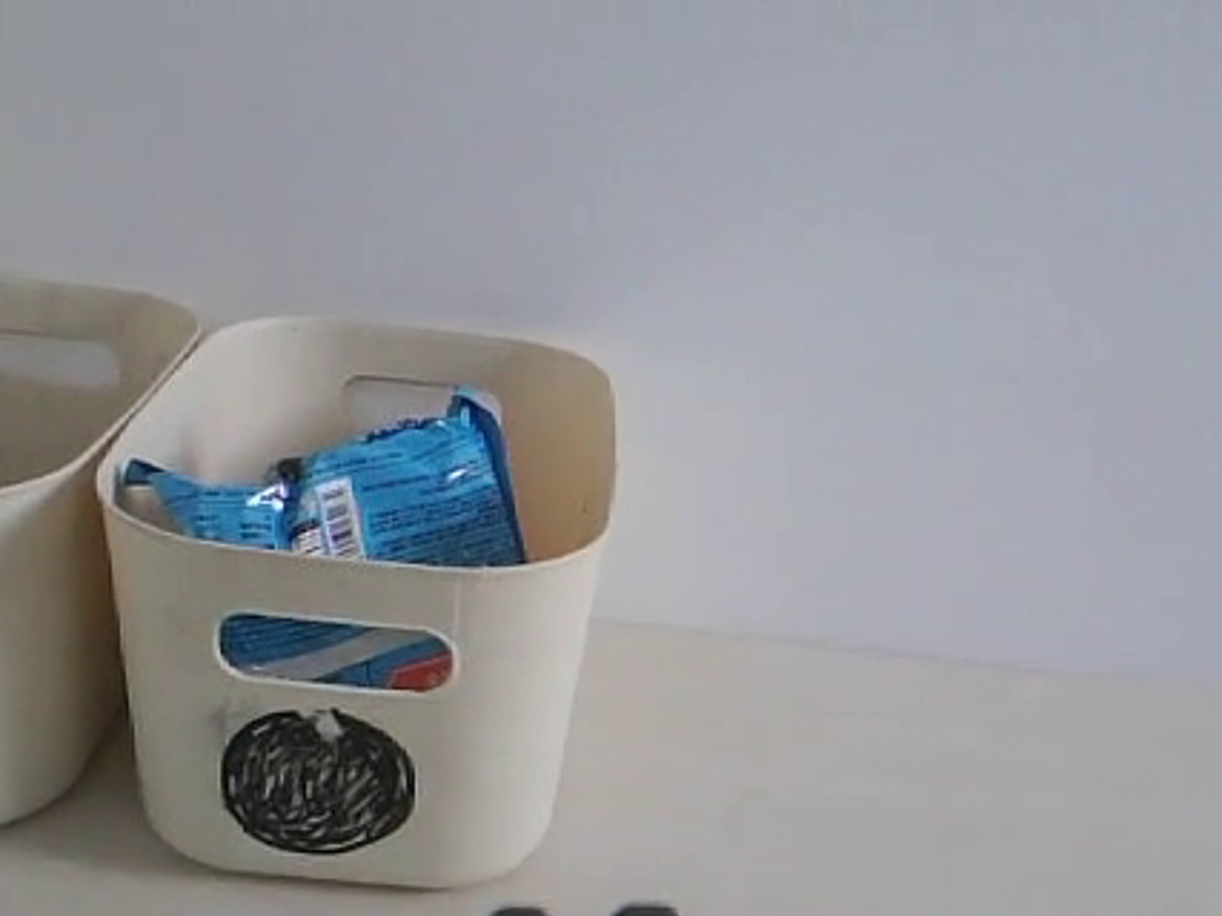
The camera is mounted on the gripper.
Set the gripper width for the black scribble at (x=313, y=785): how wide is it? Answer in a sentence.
For the black scribble at (x=313, y=785), the width is 6.7cm.
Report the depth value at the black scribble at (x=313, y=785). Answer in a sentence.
The depth of the black scribble at (x=313, y=785) is 49.2cm.
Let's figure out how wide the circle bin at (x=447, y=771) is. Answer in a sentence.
Side to side, the width of the circle bin at (x=447, y=771) is about 15.7cm.
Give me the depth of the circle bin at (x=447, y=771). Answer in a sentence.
The circle bin at (x=447, y=771) appears at a camera distance of 49.1cm.
